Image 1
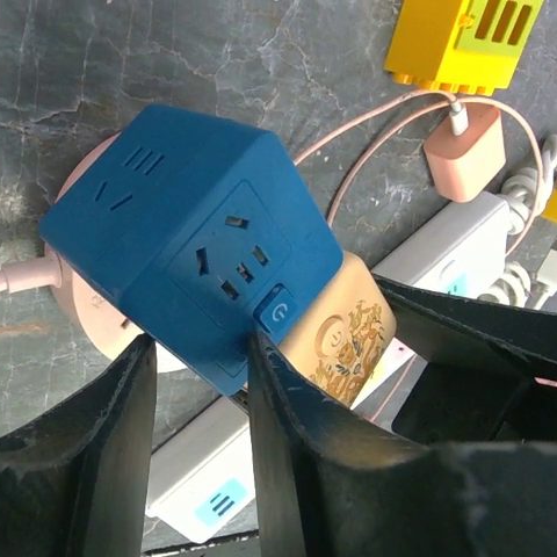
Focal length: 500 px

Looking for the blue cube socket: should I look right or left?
Left.

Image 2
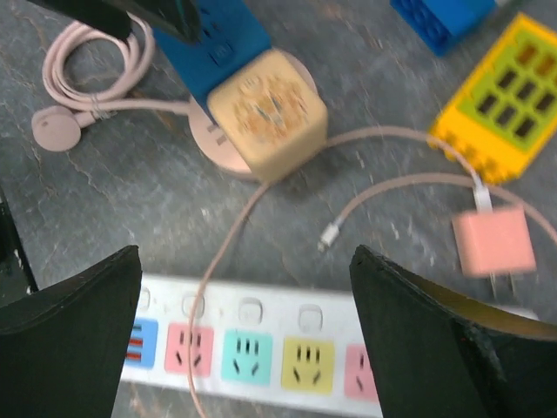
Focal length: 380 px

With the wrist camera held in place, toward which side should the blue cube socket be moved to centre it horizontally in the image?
Right.

